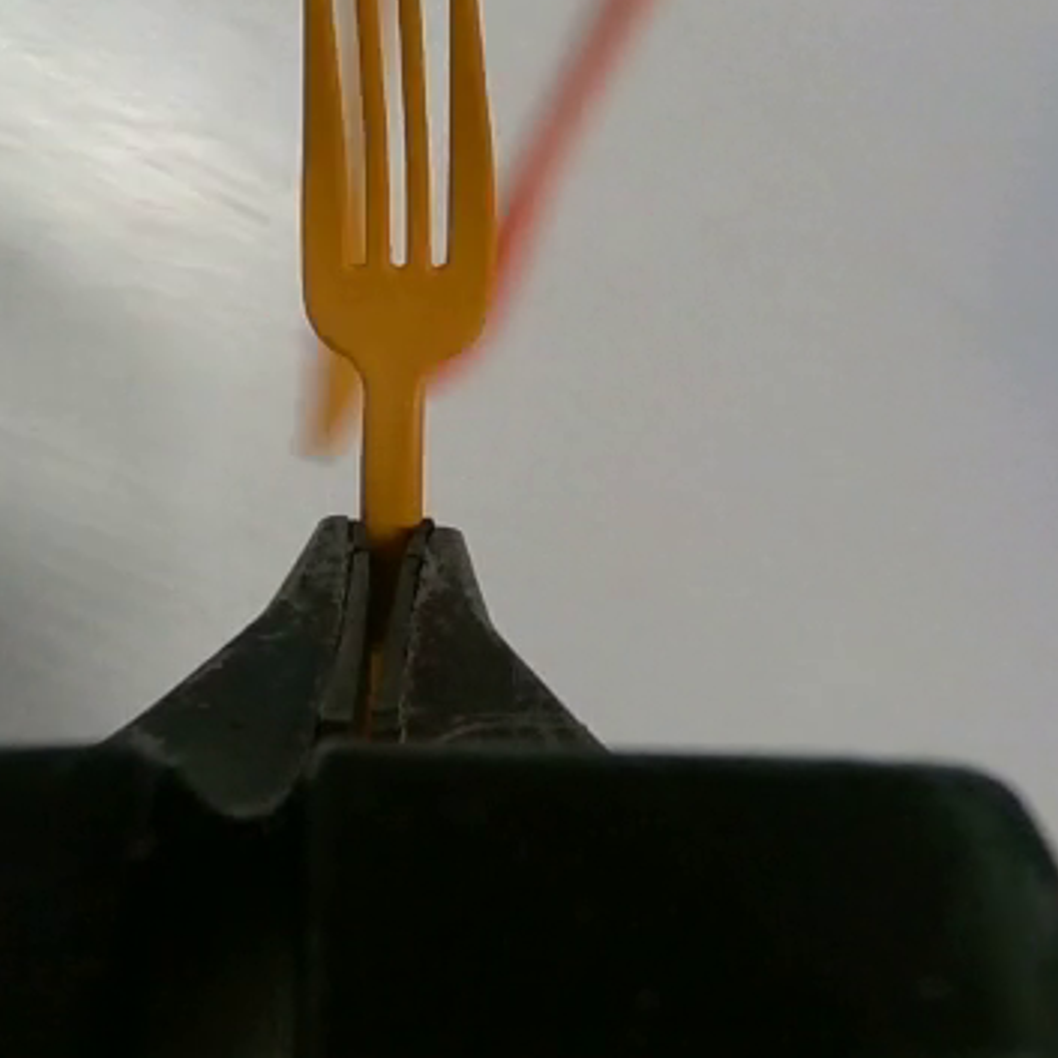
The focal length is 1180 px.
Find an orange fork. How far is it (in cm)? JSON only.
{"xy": [412, 316], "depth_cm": 14.5}
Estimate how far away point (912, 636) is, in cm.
39.0
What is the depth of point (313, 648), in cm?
9.9
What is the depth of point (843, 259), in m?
0.354
